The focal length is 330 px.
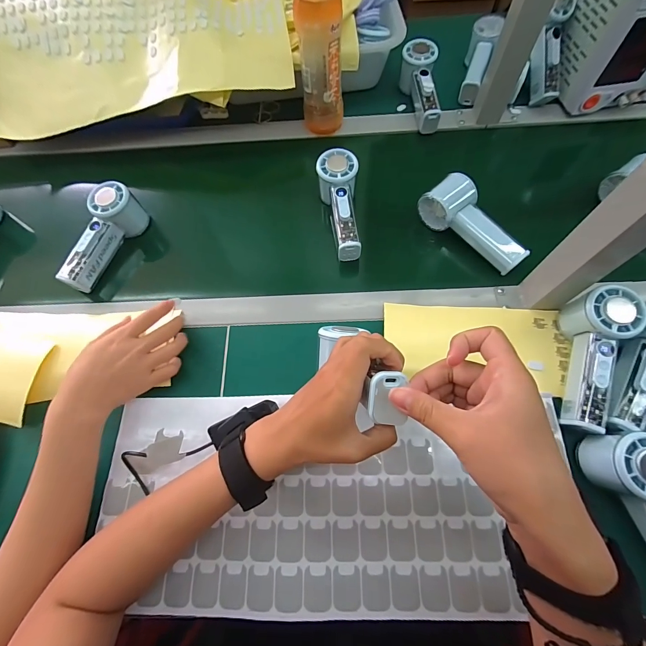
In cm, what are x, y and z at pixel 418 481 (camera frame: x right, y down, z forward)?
(9.7, 16.1, 33.2)

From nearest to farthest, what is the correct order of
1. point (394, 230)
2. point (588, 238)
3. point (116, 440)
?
1. point (588, 238)
2. point (116, 440)
3. point (394, 230)

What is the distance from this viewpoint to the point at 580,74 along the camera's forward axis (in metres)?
0.49

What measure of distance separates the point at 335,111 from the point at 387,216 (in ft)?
2.15

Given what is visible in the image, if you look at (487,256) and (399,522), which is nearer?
(399,522)

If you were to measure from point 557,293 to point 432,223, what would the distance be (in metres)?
0.18

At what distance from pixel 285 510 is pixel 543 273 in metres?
0.38

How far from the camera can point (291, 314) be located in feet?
1.47

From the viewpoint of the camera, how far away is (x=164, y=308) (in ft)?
1.29

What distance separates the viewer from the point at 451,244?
0.48 meters

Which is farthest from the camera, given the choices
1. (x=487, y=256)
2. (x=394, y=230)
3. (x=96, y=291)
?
(x=394, y=230)

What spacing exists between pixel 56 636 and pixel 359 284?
3.987 feet

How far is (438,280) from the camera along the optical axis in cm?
89.4

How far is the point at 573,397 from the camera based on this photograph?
1.121ft

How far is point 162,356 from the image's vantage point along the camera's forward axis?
1.245ft

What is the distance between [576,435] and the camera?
0.35 meters

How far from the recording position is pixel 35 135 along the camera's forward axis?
0.51 meters

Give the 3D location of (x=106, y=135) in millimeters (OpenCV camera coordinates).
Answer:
(-362, -313, 545)

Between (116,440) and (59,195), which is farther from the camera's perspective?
(59,195)

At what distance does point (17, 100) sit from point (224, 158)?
324 mm

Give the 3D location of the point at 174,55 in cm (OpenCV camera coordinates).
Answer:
(-22.3, -40.1, 48.9)

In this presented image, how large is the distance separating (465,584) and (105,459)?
14.89 inches

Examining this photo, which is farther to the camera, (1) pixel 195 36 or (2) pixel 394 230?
(2) pixel 394 230
